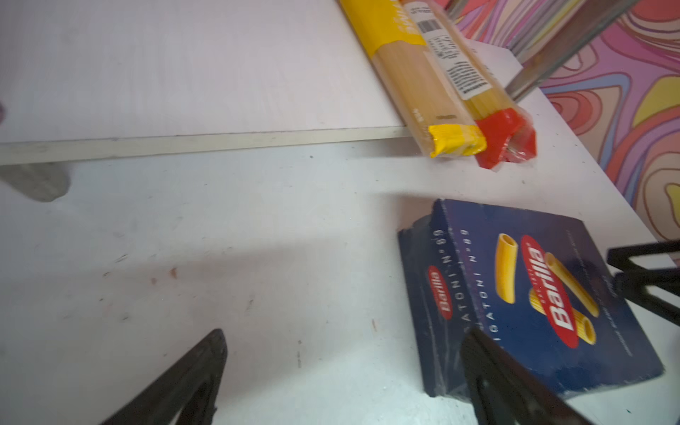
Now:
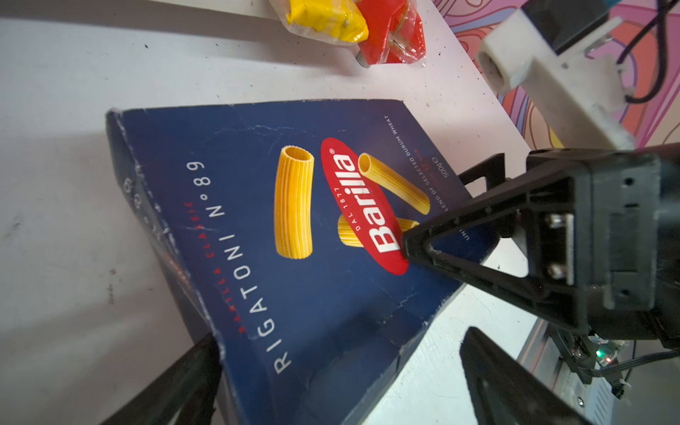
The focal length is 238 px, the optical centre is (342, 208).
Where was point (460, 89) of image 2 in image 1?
[556, 159]
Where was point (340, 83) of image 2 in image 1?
[443, 169]
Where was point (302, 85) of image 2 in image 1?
[414, 175]
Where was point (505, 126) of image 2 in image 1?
[611, 199]
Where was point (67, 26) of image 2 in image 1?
[270, 149]
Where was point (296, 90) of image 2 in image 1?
[409, 181]
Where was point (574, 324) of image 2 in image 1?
moved
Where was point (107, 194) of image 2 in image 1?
[294, 279]
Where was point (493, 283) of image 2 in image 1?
moved
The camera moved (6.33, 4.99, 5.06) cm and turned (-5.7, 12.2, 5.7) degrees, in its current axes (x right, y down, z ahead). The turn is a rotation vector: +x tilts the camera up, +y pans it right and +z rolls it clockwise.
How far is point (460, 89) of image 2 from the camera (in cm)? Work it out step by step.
In image 1: (556, 159)
Lens distortion: small, but non-square pixels can throw off triangulation
Estimated depth ≈ 48.5 cm
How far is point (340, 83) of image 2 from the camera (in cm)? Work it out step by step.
In image 1: (443, 169)
Lens distortion: small, but non-square pixels can throw off triangulation
Estimated depth ≈ 29.7 cm
